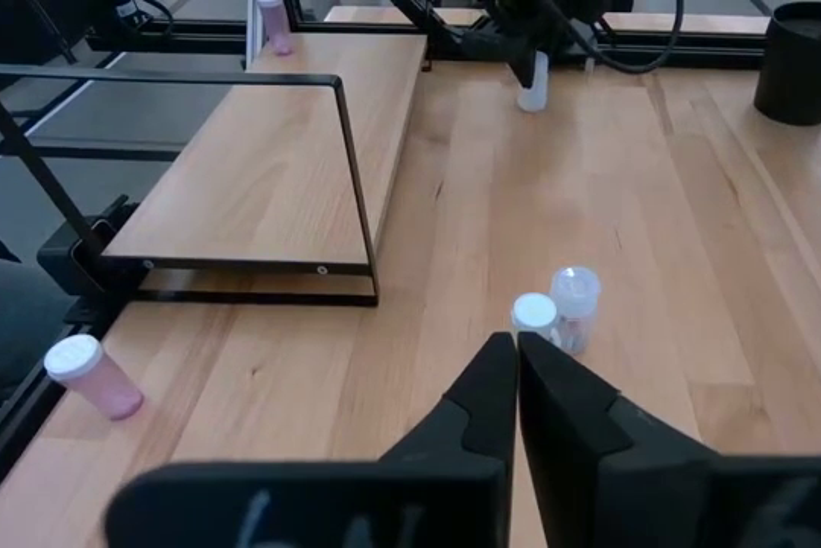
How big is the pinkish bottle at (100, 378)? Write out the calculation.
Real span: about 6.4 cm
Endpoints: (55, 345), (139, 406)
Span in the image = sqrt((139 - 55)^2 + (406 - 345)^2) = 104 px
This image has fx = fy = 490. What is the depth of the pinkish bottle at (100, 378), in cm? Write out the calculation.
Distance from the camera = focal length * real span / span in the image = 490 * 6.4 / 104 = 30.2 cm
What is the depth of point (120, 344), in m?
0.359
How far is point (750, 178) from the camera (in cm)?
49.7
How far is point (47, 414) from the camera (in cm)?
32.5
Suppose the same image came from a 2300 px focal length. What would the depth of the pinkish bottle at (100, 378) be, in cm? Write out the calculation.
Distance from the camera = focal length * real span / span in the image = 2300 * 6.4 / 104 = 141.5 cm
